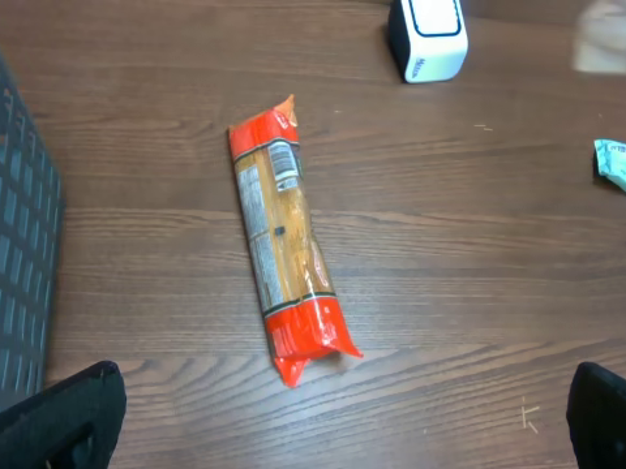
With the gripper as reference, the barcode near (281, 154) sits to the left.
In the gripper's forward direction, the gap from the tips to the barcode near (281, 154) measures 37.6 centimeters.
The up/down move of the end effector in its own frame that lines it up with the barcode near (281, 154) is 5.0 centimeters down.
